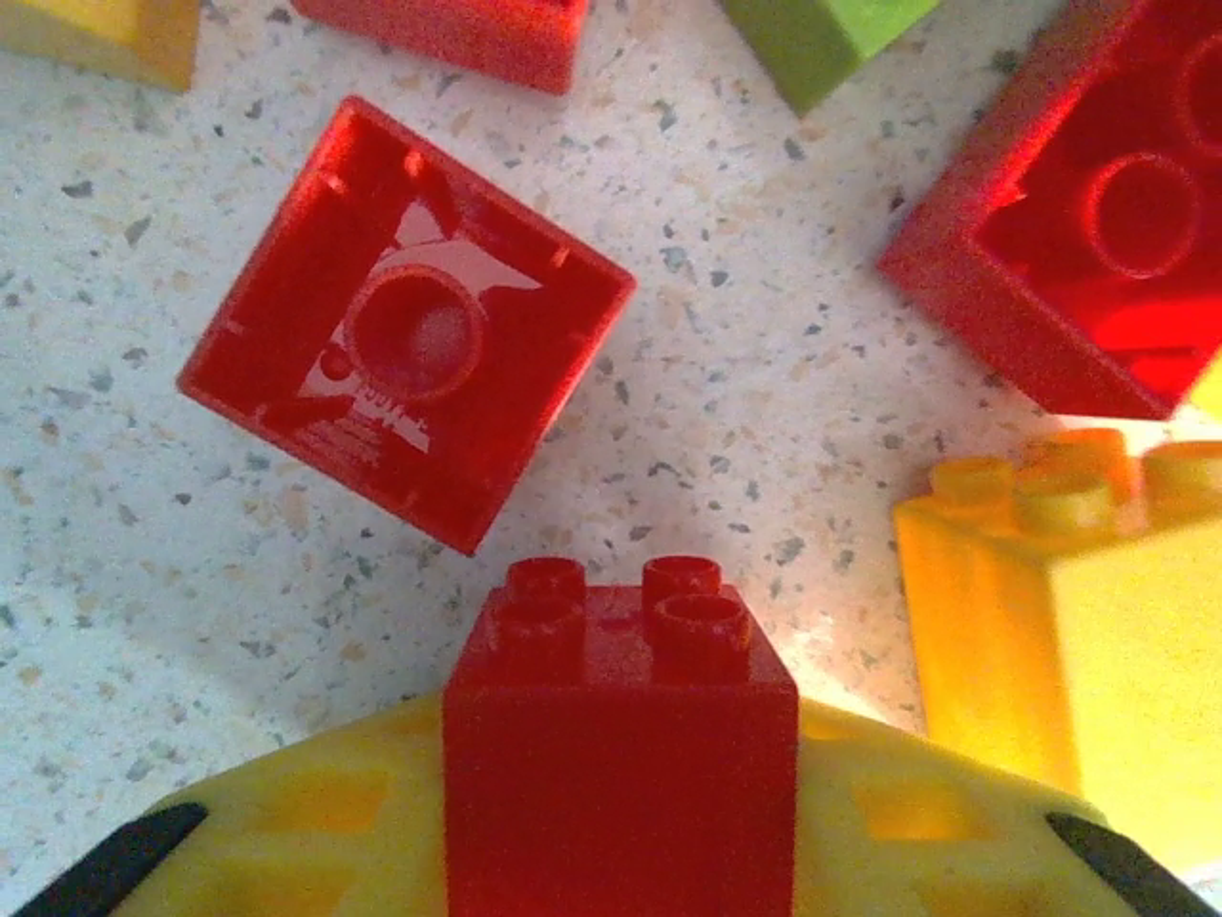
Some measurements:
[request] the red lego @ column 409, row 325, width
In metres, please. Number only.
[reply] 0.031
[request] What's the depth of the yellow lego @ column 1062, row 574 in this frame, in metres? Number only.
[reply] 0.073
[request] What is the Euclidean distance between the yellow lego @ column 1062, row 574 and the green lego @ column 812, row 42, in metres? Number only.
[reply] 0.062
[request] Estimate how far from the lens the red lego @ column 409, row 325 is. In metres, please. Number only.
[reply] 0.079
